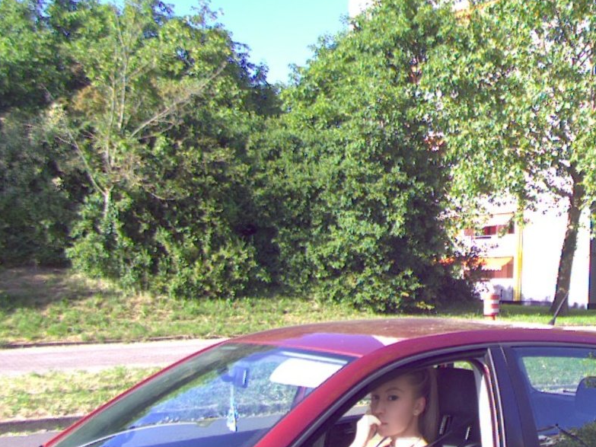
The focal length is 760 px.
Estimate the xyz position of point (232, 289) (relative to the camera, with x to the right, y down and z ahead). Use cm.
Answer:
(-171, 174, 2092)

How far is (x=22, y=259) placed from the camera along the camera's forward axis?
2062 centimetres

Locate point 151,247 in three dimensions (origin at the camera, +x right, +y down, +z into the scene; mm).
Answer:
(-3759, 654, 20873)

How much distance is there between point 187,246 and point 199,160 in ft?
7.29

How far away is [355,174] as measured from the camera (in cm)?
2278

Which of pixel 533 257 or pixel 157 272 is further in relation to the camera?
pixel 533 257

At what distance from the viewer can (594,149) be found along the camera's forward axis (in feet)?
67.6

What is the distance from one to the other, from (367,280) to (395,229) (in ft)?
5.82

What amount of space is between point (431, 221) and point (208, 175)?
690 cm

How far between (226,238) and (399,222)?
5.15 metres

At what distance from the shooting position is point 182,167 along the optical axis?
71.9 ft

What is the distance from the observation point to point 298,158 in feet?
77.5

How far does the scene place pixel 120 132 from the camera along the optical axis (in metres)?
20.9

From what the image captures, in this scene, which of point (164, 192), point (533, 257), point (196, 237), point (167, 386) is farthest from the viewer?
point (533, 257)

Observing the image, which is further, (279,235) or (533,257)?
(533,257)

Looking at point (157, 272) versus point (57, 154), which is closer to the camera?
point (157, 272)

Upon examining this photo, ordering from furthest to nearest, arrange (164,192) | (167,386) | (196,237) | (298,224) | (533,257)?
(533,257) > (298,224) > (196,237) > (164,192) > (167,386)

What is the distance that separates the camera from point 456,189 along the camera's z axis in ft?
69.2

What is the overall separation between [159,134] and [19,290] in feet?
16.1

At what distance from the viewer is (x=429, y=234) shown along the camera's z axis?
79.1 feet

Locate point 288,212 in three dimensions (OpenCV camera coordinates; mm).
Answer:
(-217, -311, 22618)

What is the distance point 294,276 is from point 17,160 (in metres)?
7.59

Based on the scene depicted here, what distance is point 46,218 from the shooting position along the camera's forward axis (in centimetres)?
2048
